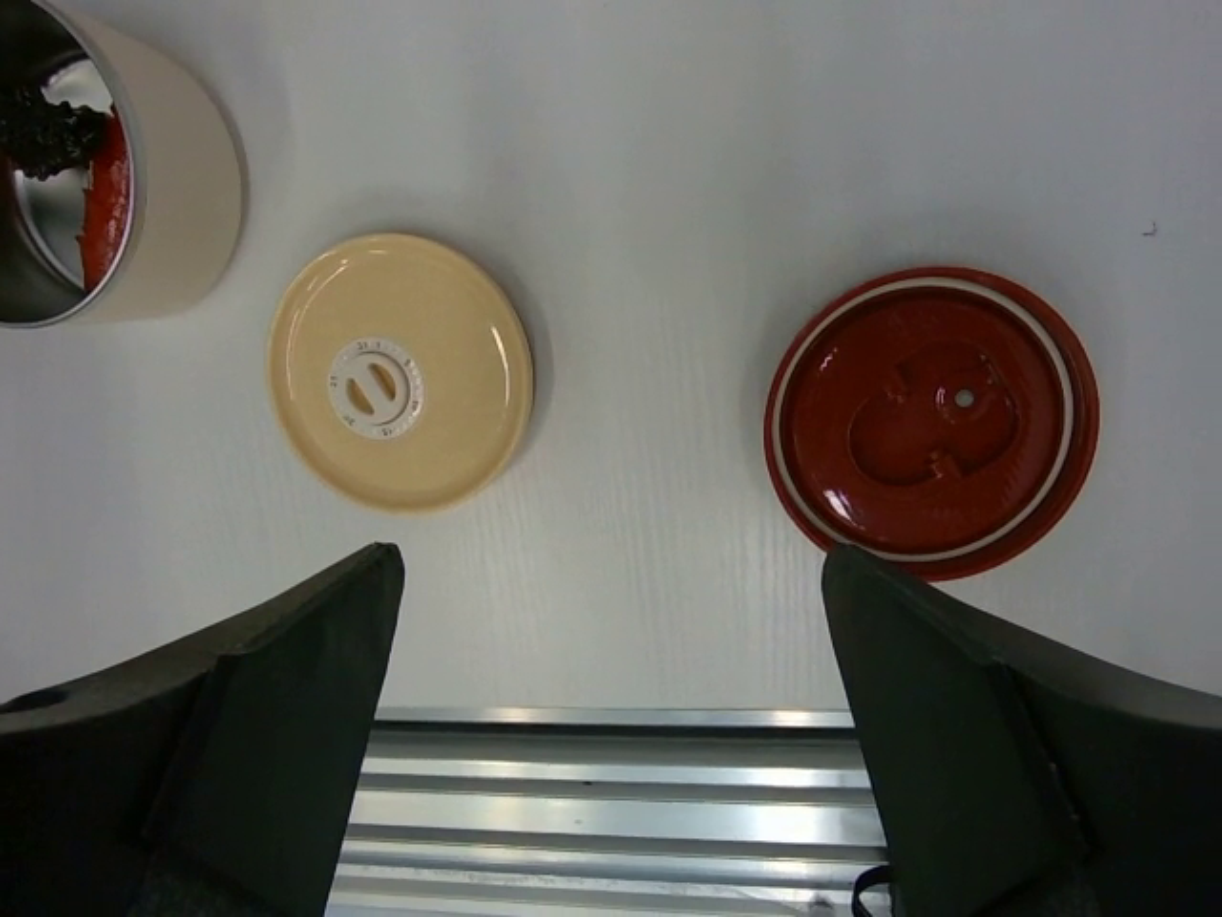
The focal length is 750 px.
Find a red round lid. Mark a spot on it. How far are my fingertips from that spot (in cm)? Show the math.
Where the fingertips would meet: at (609, 564), depth ~ 14.9 cm
Red round lid: at (930, 428), depth ~ 28.3 cm
Forward = object depth - fingertip depth = 28.3 - 14.9 = 13.4 cm
Right of the fingertips ~ 12.0 cm
Down from the fingertips ~ -3.4 cm
Straight-line distance = sqrt(forward**2 + right**2 + down**2) = sqrt(13.4**2 + 12.0**2 + (-3.4)**2) = 18.3 cm
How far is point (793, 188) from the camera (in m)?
0.276
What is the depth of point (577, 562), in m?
0.323
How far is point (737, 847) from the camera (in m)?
0.342
